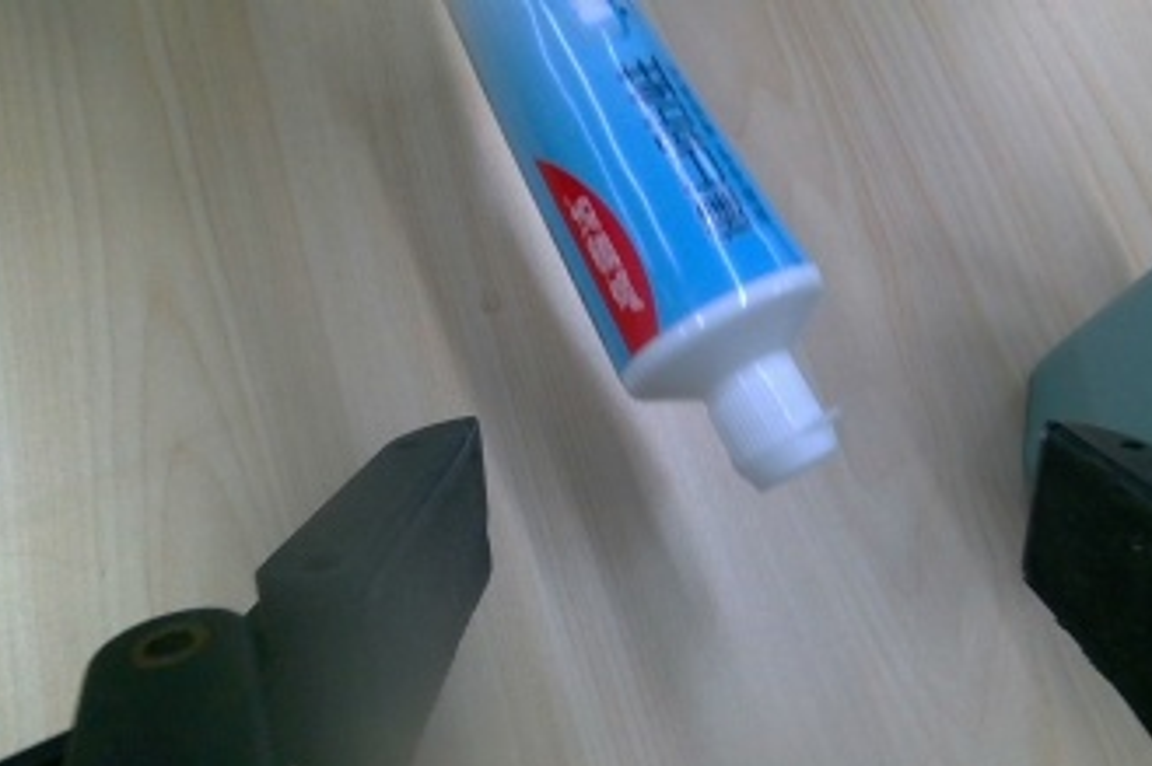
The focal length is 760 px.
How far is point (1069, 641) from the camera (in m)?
0.207
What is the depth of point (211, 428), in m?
0.183
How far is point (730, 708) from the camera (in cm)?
18.8
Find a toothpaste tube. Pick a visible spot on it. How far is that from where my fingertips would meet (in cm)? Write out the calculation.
Where the fingertips would meet: at (748, 463), depth: about 11.2 cm
Toothpaste tube: at (691, 271), depth: about 11.1 cm
Forward = object depth - fingertip depth = 11.1 - 11.2 = -0.1 cm
Right of the fingertips: about -0.8 cm
Down from the fingertips: about -2.8 cm
Straight-line distance = sqrt(forward^2 + right^2 + down^2) = sqrt((-0.1)^2 + (-0.8)^2 + (-2.8)^2) = 2.9 cm
